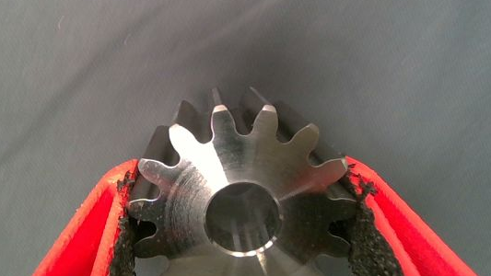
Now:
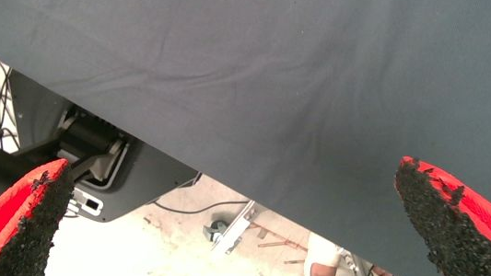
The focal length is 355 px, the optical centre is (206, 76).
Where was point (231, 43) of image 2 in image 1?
out of view
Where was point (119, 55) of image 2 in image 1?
out of view
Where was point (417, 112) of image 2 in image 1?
out of view
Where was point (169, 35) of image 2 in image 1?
out of view
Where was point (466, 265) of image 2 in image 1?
on the gripper
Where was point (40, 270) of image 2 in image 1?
on the gripper
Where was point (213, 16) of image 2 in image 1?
out of view
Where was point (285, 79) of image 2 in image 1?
out of view
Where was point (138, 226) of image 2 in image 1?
out of view
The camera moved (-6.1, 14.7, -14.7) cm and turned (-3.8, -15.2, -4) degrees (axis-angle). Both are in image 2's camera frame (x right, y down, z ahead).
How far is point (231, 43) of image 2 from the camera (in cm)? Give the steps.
Match in image 1: out of view, so can't triangulate
Estimated depth ≈ 31.9 cm
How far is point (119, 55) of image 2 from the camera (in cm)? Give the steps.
Match in image 1: out of view, so can't triangulate
Estimated depth ≈ 33.3 cm
